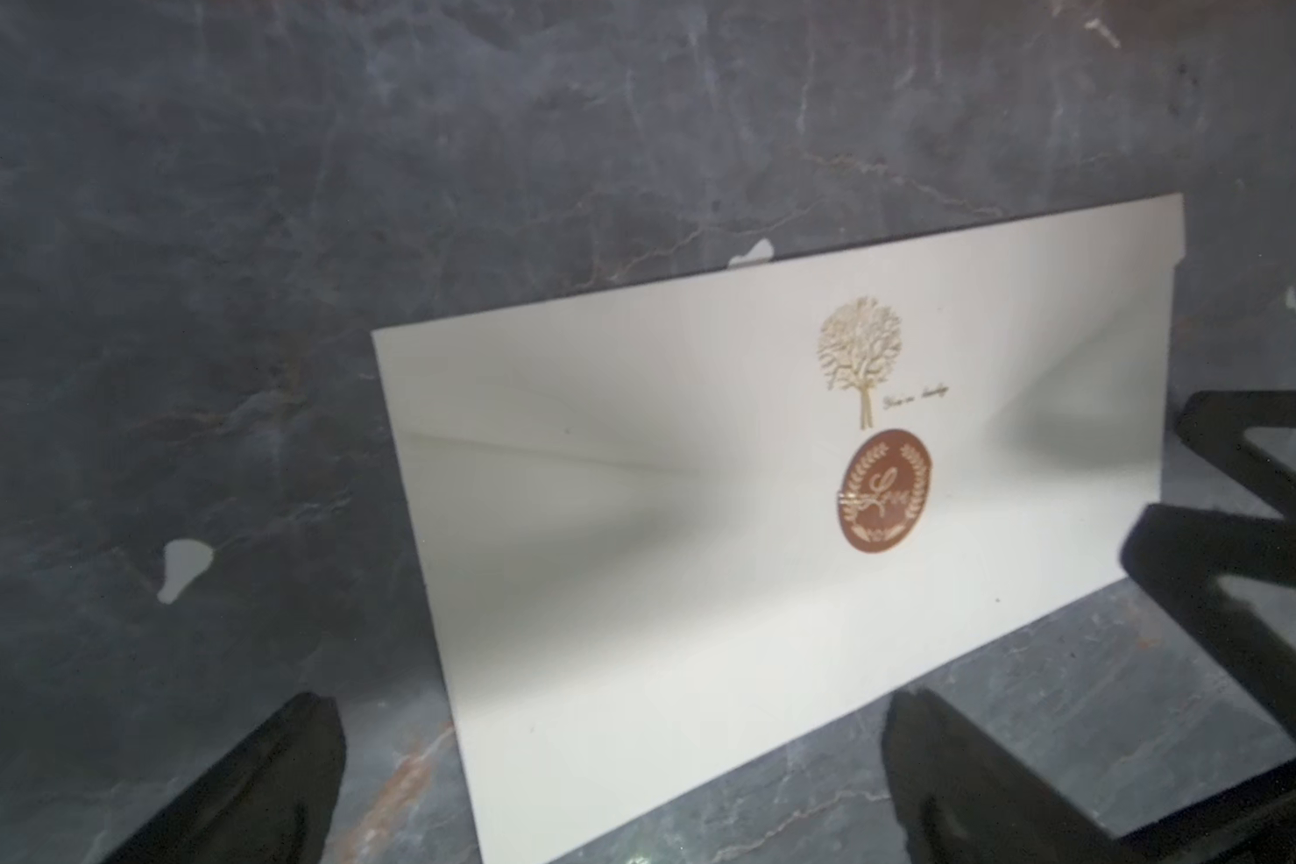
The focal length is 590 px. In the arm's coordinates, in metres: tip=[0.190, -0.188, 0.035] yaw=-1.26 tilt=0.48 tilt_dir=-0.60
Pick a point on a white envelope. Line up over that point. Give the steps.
White envelope: at (665, 612)
Going straight down, the gripper lands at: (556, 617)
Gap right in the image ≈ 0.025 m
Gap up in the image ≈ -0.005 m
Image right, in the arm's axes = (cos(yaw), sin(yaw)) = (cos(-1.26), sin(-1.26)) = (0.306, -0.952)
Image up, in the arm's axes = (-sin(yaw), cos(yaw)) = (0.952, 0.306)
Move = gap right × image right + gap up × image up = 0.025 × (0.306, -0.952) + (-0.005) × (0.952, 0.306) = (0.003, -0.025) m
New position = tip + move = (0.190, -0.188) + (0.003, -0.025) = (0.193, -0.213) m
Distance to move = √(0.003² + (-0.025)²) = 0.025 m
Already lined up (within 0.02 m)? 0.025 ≥ 0.02, so no
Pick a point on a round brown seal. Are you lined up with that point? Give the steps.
Round brown seal: at (888, 481)
Going straight down, the gripper lands at: (556, 617)
Gap right in the image ≈ 0.087 m
Gap up in the image ≈ 0.016 m
Image right, in the arm's axes = (cos(yaw), sin(yaw)) = (cos(-1.26), sin(-1.26)) = (0.306, -0.952)
Image up, in the arm's axes = (-sin(yaw), cos(yaw)) = (0.952, 0.306)
Move = gap right × image right + gap up × image up = 0.087 × (0.306, -0.952) + 0.016 × (0.952, 0.306) = (0.042, -0.078) m
New position = tip + move = (0.190, -0.188) + (0.042, -0.078) = (0.232, -0.266) m
Distance to move = √(0.042² + (-0.078)²) = 0.089 m
Lined up (within 0.02 m)? 0.089 ≥ 0.02, so no
